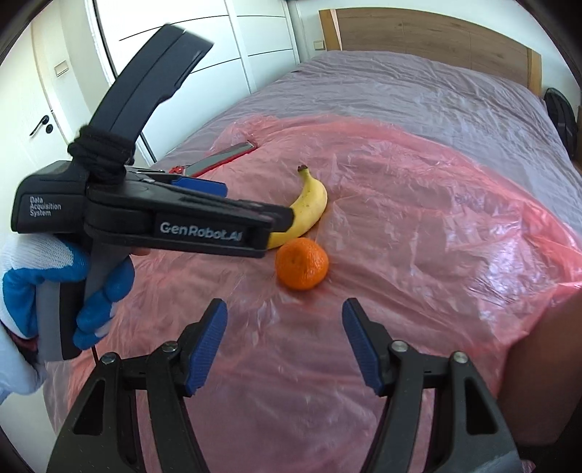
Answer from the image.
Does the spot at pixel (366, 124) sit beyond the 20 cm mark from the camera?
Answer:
Yep.
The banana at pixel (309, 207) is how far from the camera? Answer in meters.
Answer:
Approximately 0.231 m.
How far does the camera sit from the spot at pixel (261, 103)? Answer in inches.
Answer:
The spot at pixel (261, 103) sits about 24.2 in away.
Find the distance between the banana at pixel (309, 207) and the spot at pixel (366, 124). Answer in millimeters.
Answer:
I get 196 mm.
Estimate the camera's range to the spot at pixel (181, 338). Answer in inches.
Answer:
Its depth is about 3.2 in.
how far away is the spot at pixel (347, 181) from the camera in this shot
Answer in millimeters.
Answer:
Approximately 250 mm.
